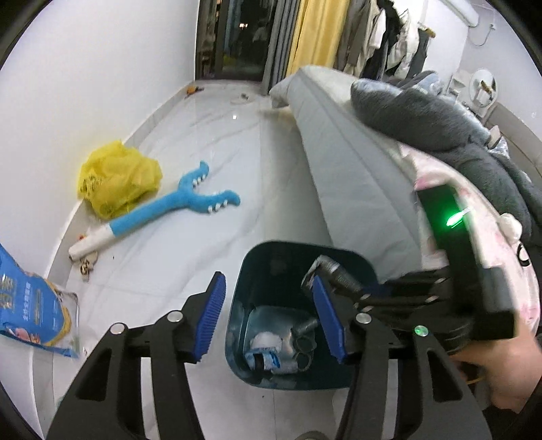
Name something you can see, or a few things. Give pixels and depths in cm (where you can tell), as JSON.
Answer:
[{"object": "blue plush back-scratcher toy", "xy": [169, 202], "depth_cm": 65.7}, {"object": "grey mattress", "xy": [356, 176], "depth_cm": 38.2}, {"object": "dark teal trash bin", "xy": [352, 262], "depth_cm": 33.3}, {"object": "blue snack bag", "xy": [27, 311]}, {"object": "yellow plastic bag", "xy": [119, 179], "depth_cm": 56.7}]

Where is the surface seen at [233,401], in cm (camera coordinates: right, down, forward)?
(-8.5, 41.8, 35.6)

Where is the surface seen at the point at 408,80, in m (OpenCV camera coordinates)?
(0.482, -0.502, 0.469)

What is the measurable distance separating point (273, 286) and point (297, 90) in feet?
2.940

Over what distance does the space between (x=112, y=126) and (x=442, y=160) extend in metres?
1.136

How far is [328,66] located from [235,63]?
3.171ft

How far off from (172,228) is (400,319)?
678mm

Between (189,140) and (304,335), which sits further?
(189,140)

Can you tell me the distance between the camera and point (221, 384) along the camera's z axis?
14.93 inches

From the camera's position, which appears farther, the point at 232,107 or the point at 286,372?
the point at 232,107

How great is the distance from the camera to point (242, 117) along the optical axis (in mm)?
1251

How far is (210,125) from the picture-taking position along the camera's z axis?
1137 millimetres

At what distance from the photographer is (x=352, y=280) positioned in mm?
204

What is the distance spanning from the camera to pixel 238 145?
1.010m

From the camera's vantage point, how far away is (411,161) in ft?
0.819

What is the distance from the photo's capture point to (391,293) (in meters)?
0.164

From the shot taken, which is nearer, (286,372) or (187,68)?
(286,372)

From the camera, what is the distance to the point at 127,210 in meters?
0.635
